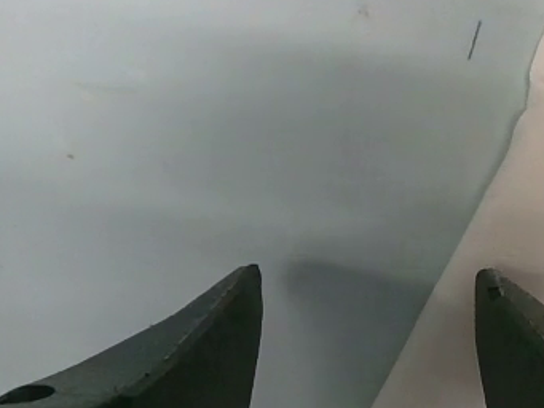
How far off is the surface at 195,247 from whoever took this picture (inches)?
6.4 inches.
Does the surface at 48,294 sit beyond the 10 inches mark from the camera? (Y/N)
N.
If I'm looking through this camera, how far away is the surface at 388,233 (inches)?
6.4 inches.
